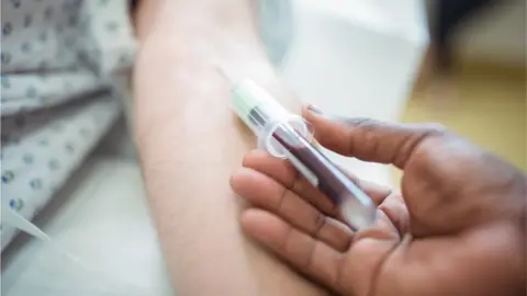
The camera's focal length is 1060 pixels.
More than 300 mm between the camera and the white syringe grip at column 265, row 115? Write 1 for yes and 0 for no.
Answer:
1
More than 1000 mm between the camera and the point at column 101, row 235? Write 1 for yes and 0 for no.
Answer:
0
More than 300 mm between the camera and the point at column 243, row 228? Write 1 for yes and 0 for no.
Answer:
1
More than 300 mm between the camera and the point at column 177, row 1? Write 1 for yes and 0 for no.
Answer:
1
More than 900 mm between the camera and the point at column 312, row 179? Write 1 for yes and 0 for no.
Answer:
0
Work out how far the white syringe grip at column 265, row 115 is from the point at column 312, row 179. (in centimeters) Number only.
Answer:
4.5
